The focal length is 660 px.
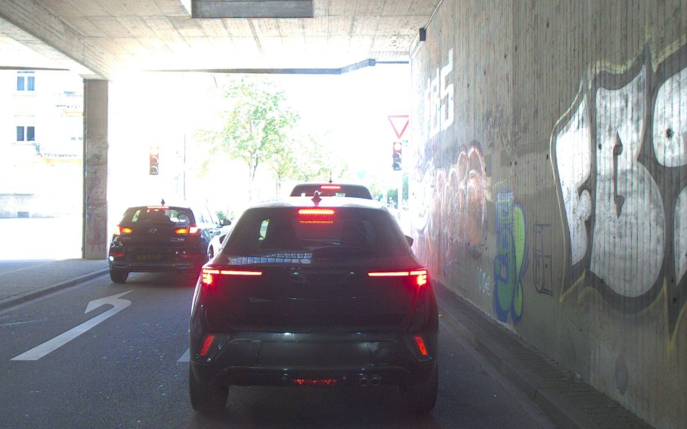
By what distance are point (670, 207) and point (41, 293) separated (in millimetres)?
9119

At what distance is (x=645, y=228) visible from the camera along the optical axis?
14.8ft

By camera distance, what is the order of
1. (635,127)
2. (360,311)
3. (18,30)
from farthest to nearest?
(18,30)
(635,127)
(360,311)

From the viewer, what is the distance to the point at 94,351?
664cm

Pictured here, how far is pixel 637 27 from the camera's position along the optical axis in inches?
181

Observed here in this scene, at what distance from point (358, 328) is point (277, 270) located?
64 cm

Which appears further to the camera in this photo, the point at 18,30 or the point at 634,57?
the point at 18,30

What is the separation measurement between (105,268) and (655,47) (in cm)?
1192

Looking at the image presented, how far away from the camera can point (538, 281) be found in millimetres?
6699

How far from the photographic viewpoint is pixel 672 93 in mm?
4142

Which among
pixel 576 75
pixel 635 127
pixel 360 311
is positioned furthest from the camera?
pixel 576 75

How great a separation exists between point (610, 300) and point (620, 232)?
1.78 feet

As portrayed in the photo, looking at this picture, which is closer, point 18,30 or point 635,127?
point 635,127

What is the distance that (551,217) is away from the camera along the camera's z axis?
6.34 meters

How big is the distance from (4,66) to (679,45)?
17.1 metres

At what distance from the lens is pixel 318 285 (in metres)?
4.33

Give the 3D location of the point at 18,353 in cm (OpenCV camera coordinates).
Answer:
(-322, 131, 657)

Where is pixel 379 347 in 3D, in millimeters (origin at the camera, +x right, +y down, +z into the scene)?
(236, 827, 4311)

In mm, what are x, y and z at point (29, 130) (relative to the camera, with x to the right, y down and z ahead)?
(-24492, -6261, 51457)

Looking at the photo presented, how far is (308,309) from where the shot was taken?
14.3 ft

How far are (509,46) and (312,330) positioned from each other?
15.8 feet

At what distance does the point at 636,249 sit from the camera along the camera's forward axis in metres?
4.64

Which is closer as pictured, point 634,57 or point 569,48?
point 634,57
